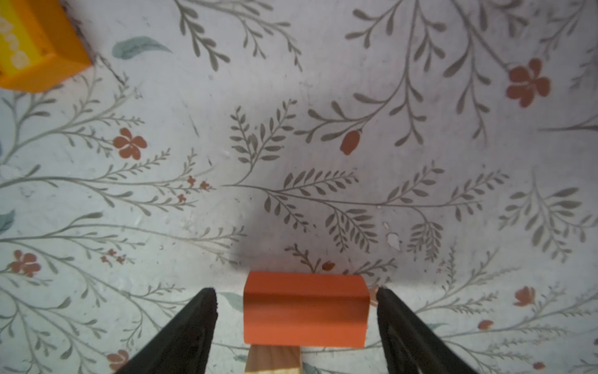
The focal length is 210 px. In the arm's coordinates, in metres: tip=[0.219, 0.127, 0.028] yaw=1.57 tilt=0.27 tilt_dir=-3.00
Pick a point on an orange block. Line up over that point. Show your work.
Orange block: at (300, 309)
Where the gripper would land: (295, 294)
Gap right in the picture ≈ 0.002 m
Gap up in the picture ≈ -0.007 m
Picture right, in the arm's axes = (cos(yaw), sin(yaw)) = (cos(1.57), sin(1.57)) = (0.001, 1.000)
Picture up, in the arm's axes = (-sin(yaw), cos(yaw)) = (-1.000, 0.001)
Move = gap right × picture right + gap up × picture up = 0.002 × (0.001, 1.000) + (-0.007) × (-1.000, 0.001) = (0.007, 0.002) m
Goal = tip + move = (0.219, 0.127) + (0.007, 0.002) = (0.226, 0.129) m
Distance to move = √(0.007² + 0.002²) = 0.007 m
Lined up to begin with (within 0.02 m)? 0.007 < 0.02, so yes
